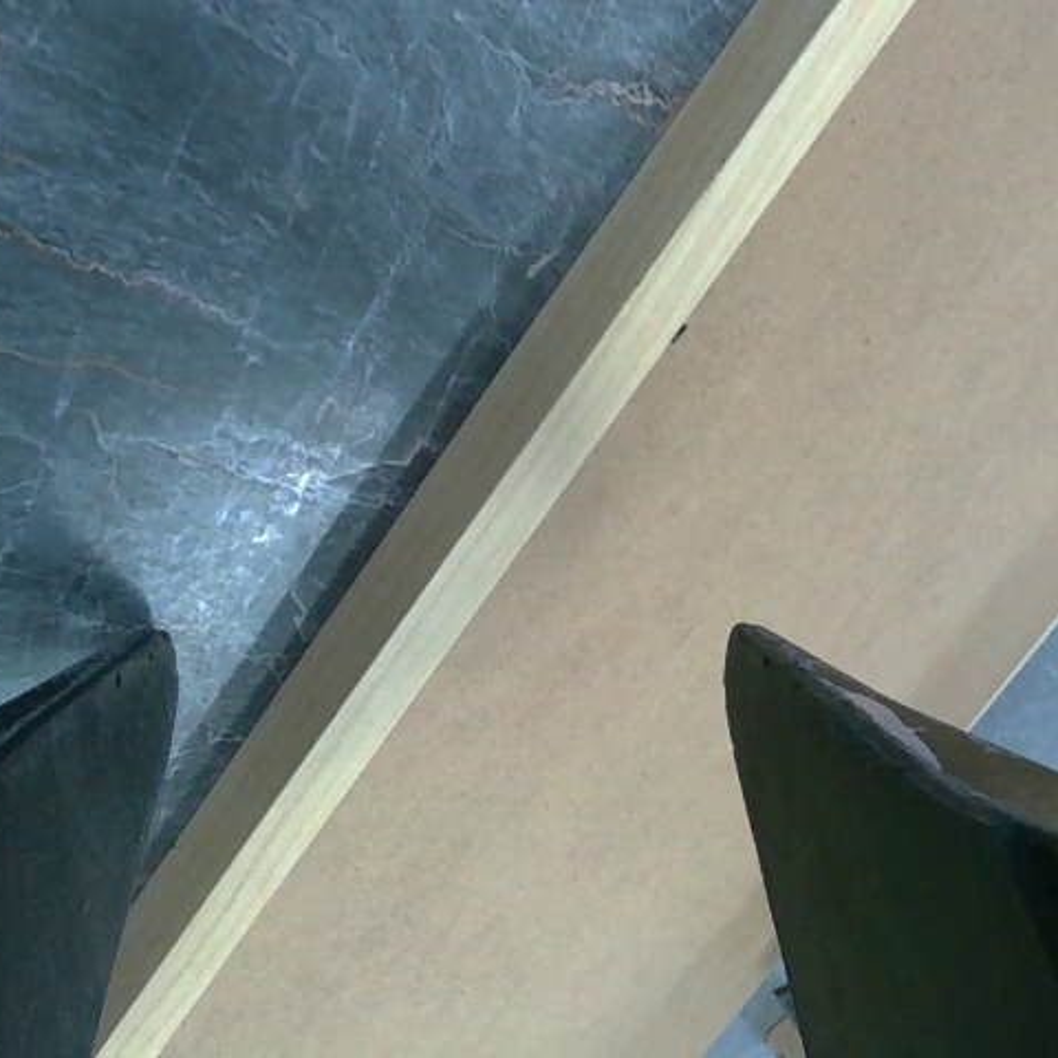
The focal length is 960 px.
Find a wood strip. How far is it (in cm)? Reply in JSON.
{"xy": [547, 428], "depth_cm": 16.0}
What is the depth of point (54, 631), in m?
0.14
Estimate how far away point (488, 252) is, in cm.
15.0
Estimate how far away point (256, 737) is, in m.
0.18
